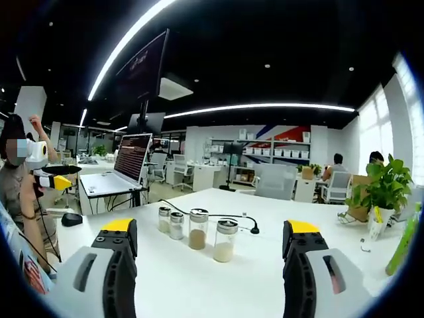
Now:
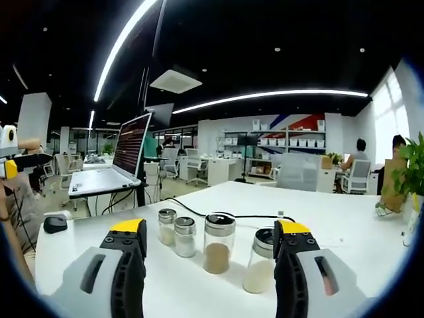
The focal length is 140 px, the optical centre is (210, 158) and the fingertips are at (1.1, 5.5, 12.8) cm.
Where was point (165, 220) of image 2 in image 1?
[163, 214]
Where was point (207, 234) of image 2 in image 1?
[191, 223]
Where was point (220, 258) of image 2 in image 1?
[199, 239]
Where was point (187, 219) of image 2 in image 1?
[178, 213]
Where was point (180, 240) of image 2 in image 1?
[173, 227]
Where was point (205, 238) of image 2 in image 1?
[190, 226]
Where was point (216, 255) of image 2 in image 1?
[196, 237]
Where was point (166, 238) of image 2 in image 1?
[163, 227]
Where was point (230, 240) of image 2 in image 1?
[205, 227]
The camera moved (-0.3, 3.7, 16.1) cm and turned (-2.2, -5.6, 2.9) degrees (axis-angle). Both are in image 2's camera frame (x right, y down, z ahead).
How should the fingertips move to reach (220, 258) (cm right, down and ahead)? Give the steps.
Same point in image 1: (199, 239)
Lens distortion: too large to triangulate
Estimated depth ≈ 20.4 cm
Right of the camera ≈ 1.7 cm
Down from the camera ≈ 17.7 cm
Offset = (right, down, depth) - fingertips = (1.7, 17.7, 20.4) - (1.1, 5.5, 12.8) = (0.6, 12.2, 7.6) cm
Between the fingers? no
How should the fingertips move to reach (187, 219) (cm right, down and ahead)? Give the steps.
Same point in image 1: (178, 213)
Lens distortion: too large to triangulate
Estimated depth ≈ 27.4 cm
Right of the camera ≈ -5.0 cm
Down from the camera ≈ 12.9 cm
Offset = (right, down, depth) - fingertips = (-5.0, 12.9, 27.4) - (1.1, 5.5, 12.8) = (-6.1, 7.4, 14.6) cm
Between the fingers? no
